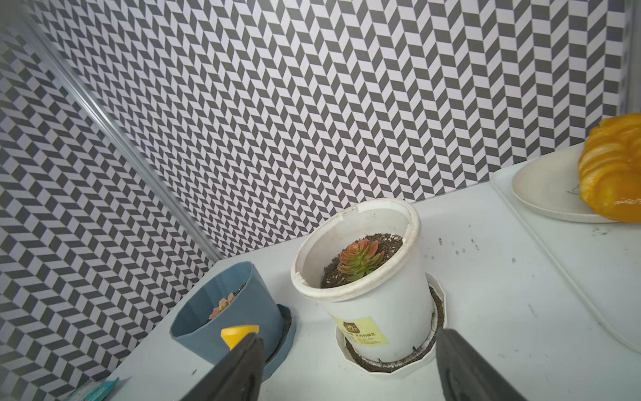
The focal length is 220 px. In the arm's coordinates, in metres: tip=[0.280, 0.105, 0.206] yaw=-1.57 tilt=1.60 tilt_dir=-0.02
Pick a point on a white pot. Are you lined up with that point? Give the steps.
White pot: pixel (378, 312)
Where the gripper would land, going straight down: below the picture
Gap right in the picture ≈ -0.002 m
Gap up in the picture ≈ 0.102 m
Picture right, in the arm's axes = (cos(yaw), sin(yaw)) = (cos(-1.57), sin(-1.57)) = (0.001, -1.000)
Picture up, in the arm's axes = (-sin(yaw), cos(yaw)) = (1.000, 0.001)
Move = gap right × picture right + gap up × picture up = -0.002 × (0.001, -1.000) + 0.102 × (1.000, 0.001) = (0.102, 0.002) m
New position = tip + move = (0.280, 0.105) + (0.102, 0.002) = (0.382, 0.107) m
Length of the move = √(0.102² + 0.002²) = 0.102 m
Lined up (within 0.02 m)? 0.102 ≥ 0.02, so no
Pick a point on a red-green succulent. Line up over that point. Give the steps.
Red-green succulent: pixel (361, 260)
Where the gripper would land, going straight down: below the picture
Gap right in the picture ≈ -0.007 m
Gap up in the picture ≈ 0.168 m
Picture right, in the arm's axes = (cos(yaw), sin(yaw)) = (cos(-1.57), sin(-1.57)) = (0.001, -1.000)
Picture up, in the arm's axes = (-sin(yaw), cos(yaw)) = (1.000, 0.001)
Move = gap right × picture right + gap up × picture up = -0.007 × (0.001, -1.000) + 0.168 × (1.000, 0.001) = (0.168, 0.007) m
New position = tip + move = (0.280, 0.105) + (0.168, 0.007) = (0.448, 0.112) m
Length of the move = √(0.168² + 0.007²) = 0.168 m
Already lined up (within 0.02 m)? 0.168 ≥ 0.02, so no
